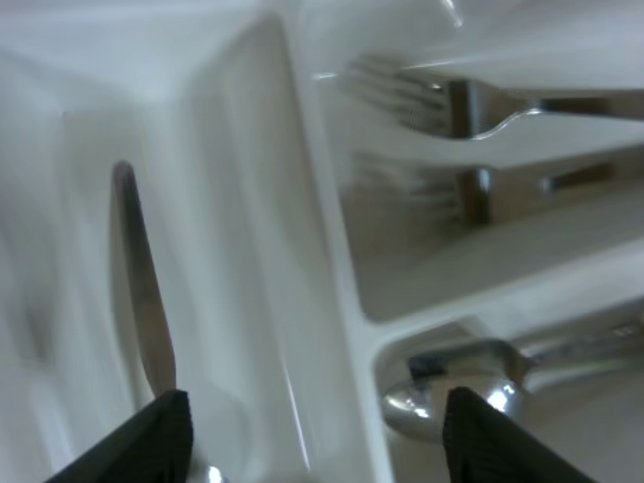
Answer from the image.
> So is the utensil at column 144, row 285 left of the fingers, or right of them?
left
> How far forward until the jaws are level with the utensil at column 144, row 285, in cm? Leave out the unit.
6.7
